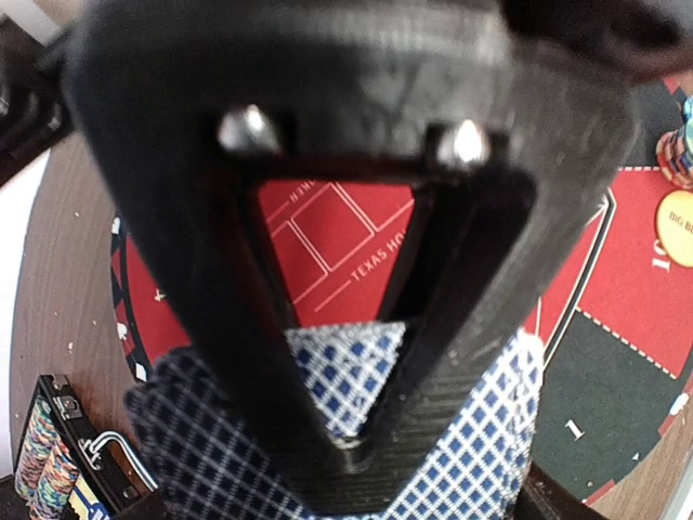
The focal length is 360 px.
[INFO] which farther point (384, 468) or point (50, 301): Point (50, 301).
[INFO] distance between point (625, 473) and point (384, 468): 21.2 centimeters.
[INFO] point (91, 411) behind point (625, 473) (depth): 11.4 centimeters.
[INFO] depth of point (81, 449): 23.6 centimeters.
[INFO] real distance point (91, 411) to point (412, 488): 35.6 centimeters.
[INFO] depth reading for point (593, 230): 18.3 centimeters.
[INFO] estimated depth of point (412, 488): 6.1 centimeters.
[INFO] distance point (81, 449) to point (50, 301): 17.3 centimeters.
